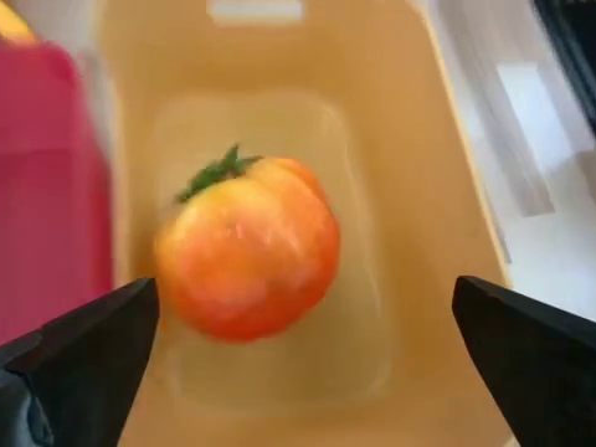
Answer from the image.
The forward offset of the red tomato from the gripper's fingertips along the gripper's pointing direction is 33 mm.
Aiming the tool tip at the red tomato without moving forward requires 18 mm left and 1 mm up.
